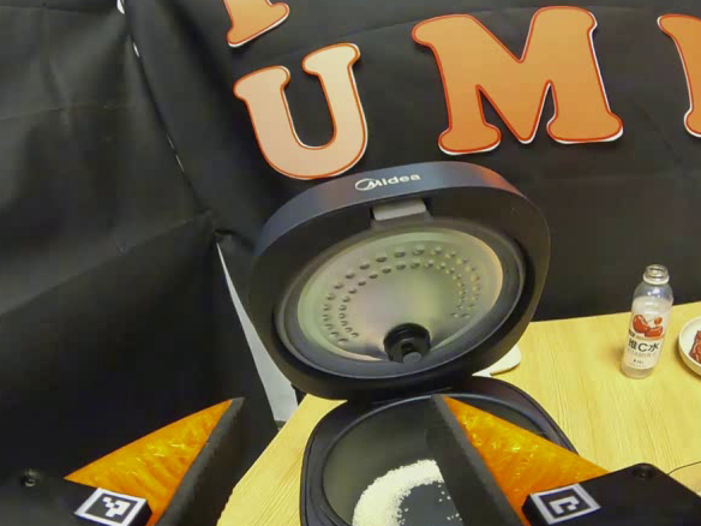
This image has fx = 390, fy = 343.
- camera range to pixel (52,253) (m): 0.58
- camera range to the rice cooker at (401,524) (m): 0.28
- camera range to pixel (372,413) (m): 0.36
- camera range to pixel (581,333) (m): 0.62
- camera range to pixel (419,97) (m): 0.69
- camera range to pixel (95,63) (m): 0.73
